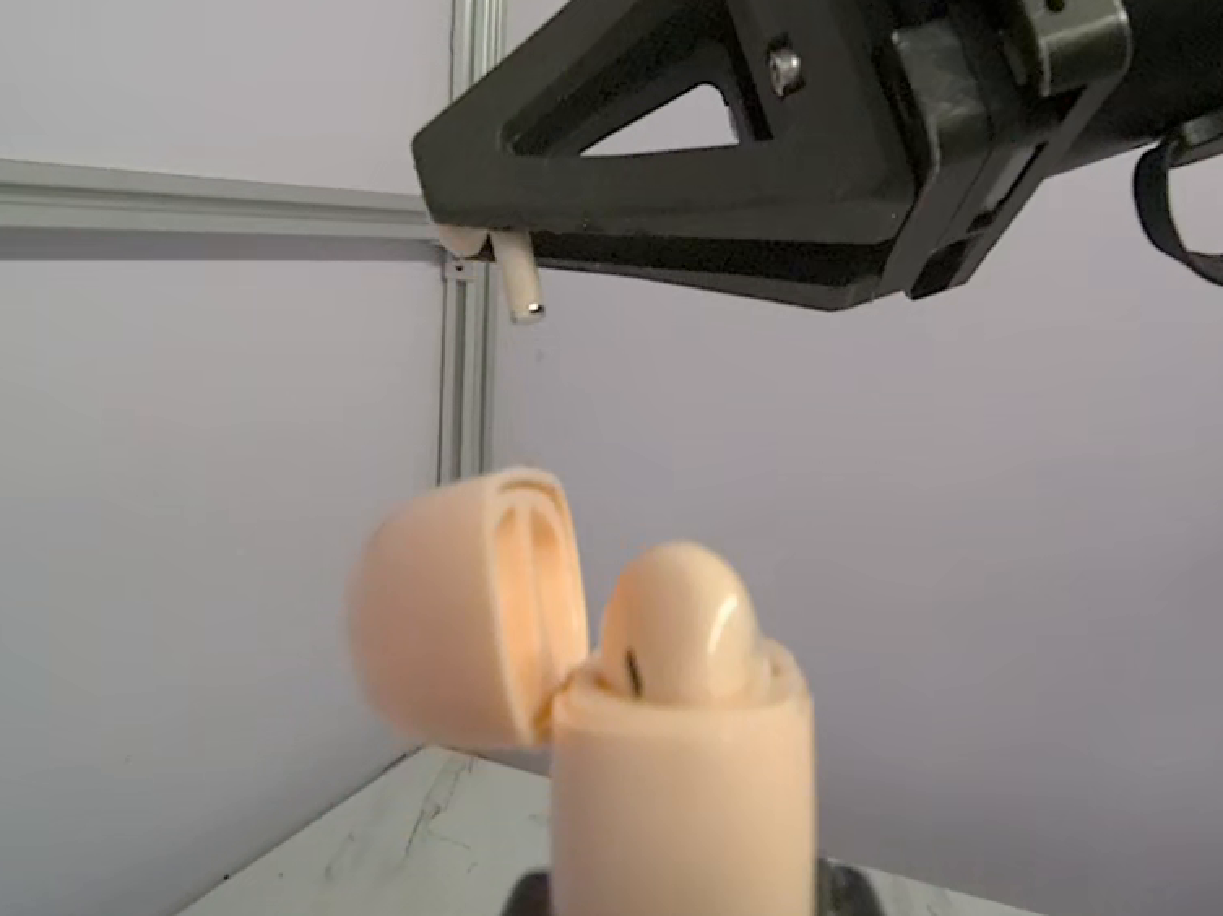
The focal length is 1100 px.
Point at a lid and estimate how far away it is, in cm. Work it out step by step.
Pixel: (470, 567)
Edges: (349, 619), (585, 603)
Apparent span = sqrt((585 - 349)^2 + (619 - 603)^2) = 237 px
Real span ≈ 1.9 cm
Depth = focal length * real span / apparent span = 1100 * 1.9 / 237 = 8.8 cm
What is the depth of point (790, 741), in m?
0.084
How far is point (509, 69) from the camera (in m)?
0.186
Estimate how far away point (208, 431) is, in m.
0.661
